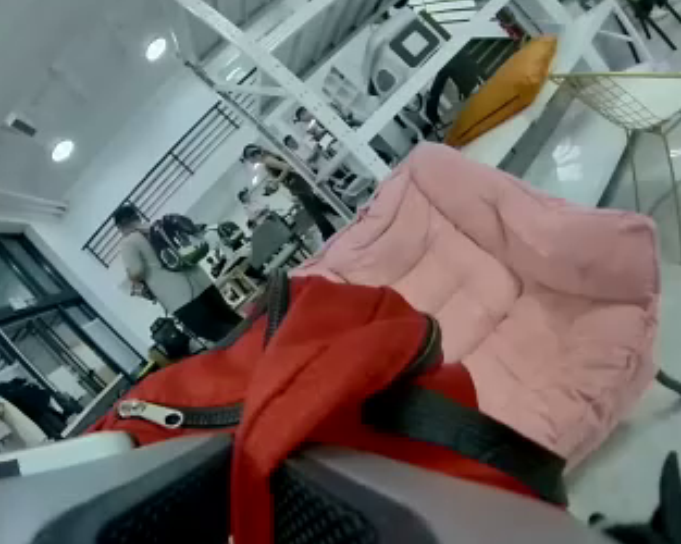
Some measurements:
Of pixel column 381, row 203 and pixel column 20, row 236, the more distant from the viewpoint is pixel column 20, row 236.
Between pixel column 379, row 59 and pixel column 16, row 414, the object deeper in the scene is pixel column 16, row 414.
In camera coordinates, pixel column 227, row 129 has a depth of 5.85 m.
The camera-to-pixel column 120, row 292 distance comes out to 5.24 m.
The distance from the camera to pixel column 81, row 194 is 5.12 m.
